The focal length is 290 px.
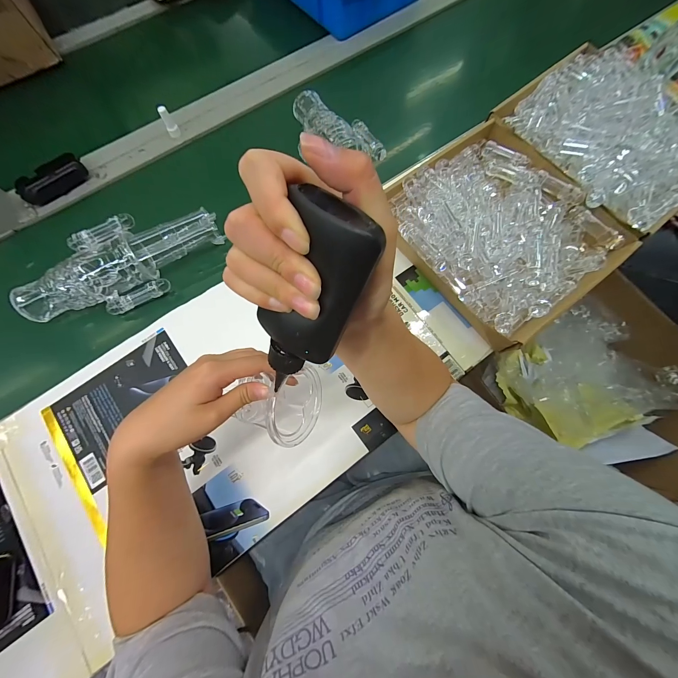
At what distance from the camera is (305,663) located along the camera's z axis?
0.741ft

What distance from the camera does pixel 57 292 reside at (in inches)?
16.21

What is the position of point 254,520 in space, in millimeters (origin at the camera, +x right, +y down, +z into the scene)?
(-109, 232, 371)

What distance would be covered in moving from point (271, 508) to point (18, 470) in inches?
13.50

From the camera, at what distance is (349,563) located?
0.287m

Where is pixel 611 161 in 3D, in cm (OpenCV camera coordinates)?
(43.6, -28.4, 46.3)

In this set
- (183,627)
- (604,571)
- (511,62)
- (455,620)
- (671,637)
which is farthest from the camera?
(511,62)

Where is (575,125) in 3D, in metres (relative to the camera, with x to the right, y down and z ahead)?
(0.383, -0.345, 0.469)

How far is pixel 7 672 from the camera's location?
1.085 feet

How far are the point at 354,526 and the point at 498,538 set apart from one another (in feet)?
0.537

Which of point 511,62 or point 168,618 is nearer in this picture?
point 168,618

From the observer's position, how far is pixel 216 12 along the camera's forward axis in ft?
2.375

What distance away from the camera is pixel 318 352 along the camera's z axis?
0.173 meters

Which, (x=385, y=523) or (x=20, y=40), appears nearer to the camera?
(x=385, y=523)

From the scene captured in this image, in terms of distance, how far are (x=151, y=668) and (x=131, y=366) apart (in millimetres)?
329

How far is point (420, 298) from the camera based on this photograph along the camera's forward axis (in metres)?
0.460

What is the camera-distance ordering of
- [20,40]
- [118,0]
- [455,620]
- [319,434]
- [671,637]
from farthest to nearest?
[118,0]
[20,40]
[319,434]
[455,620]
[671,637]

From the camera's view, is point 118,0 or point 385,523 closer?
point 385,523

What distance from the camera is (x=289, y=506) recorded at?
14.98 inches

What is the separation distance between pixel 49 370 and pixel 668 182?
4.532 feet

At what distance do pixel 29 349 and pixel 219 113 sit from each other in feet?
2.435

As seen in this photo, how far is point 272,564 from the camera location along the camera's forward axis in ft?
1.561

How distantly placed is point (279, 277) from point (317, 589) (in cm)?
30.2
